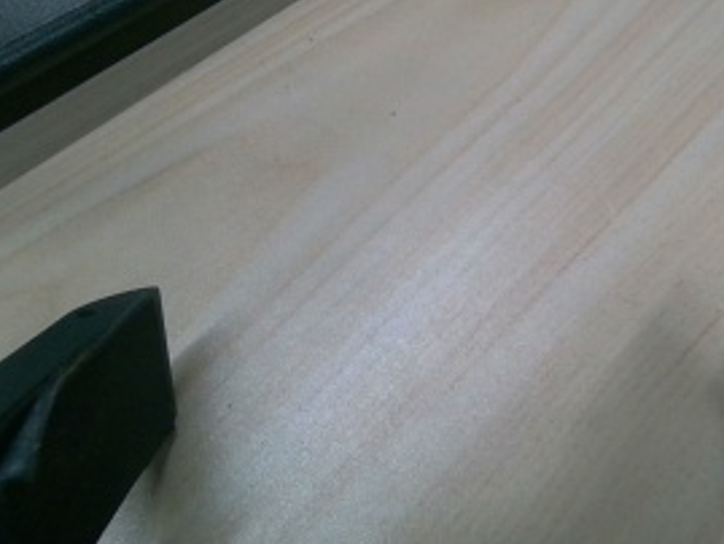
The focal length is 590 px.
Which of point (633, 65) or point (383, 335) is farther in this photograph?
point (633, 65)

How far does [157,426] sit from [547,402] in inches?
2.45

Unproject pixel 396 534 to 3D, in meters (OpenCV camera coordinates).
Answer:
(0.005, 0.041, 0.090)

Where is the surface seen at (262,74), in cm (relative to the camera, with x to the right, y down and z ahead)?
(-2.4, -4.7, 14.1)

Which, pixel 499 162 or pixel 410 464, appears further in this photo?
pixel 499 162

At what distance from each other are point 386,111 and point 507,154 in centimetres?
2.9

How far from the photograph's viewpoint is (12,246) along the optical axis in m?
0.107

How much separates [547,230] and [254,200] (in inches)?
2.37

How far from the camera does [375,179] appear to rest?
12.4cm

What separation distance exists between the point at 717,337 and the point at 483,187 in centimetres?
5.2

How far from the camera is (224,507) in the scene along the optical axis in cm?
9.4

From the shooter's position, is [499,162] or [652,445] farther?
[499,162]

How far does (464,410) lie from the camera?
99 mm

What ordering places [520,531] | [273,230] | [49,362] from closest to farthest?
1. [49,362]
2. [520,531]
3. [273,230]

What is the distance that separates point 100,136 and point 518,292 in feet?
0.311

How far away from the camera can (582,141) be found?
0.125m

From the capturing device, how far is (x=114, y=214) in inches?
4.32

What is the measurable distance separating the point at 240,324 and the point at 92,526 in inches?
1.82

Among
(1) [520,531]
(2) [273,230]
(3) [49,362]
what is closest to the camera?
(3) [49,362]

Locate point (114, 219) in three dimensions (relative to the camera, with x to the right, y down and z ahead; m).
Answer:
(-0.045, -0.010, 0.109)

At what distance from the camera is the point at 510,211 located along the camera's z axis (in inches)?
4.63

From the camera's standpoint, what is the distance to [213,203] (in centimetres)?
12.3

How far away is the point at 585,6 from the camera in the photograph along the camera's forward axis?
14.6 centimetres
